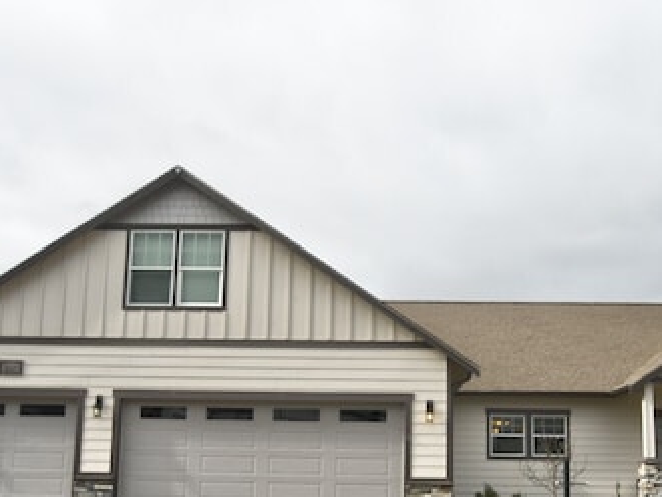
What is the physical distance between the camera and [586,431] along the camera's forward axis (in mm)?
19725

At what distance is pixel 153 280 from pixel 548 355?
1045 centimetres

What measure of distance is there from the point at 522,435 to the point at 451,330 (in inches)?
170

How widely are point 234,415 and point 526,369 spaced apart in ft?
27.0

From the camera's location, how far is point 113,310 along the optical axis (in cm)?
1648

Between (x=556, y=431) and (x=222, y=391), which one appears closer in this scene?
(x=222, y=391)

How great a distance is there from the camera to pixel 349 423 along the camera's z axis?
15.8 metres

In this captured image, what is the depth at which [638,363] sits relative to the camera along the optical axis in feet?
67.6

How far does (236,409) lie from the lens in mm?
15976

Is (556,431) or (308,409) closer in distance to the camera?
(308,409)

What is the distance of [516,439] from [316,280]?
7.11m

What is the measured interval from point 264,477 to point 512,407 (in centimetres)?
719

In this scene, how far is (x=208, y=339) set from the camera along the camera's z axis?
16.2 meters

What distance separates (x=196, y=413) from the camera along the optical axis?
1603cm

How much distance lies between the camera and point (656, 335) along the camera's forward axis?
22.5 meters

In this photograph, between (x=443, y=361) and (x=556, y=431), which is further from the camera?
(x=556, y=431)

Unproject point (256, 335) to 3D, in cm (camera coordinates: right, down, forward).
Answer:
(-140, 165, 1612)

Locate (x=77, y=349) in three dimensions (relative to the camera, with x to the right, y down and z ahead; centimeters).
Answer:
(-479, 193, 1635)

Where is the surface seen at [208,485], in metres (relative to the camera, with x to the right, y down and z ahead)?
(-2.28, 4.42, 15.66)

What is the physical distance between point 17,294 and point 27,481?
355 centimetres

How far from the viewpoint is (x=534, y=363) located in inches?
830
